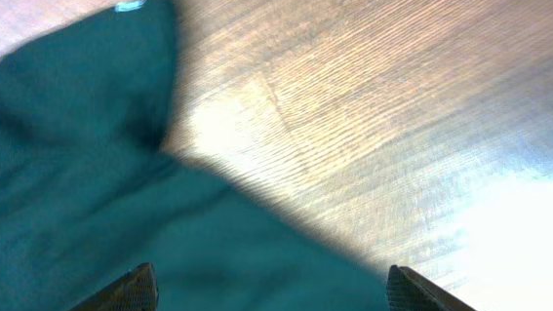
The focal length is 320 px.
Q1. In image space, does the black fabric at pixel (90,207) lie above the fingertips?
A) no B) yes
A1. B

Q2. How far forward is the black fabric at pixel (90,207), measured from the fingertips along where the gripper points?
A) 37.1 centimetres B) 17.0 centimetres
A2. B

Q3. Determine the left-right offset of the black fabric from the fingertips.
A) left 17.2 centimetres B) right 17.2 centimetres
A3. A

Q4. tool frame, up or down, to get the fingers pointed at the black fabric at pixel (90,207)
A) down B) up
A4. A

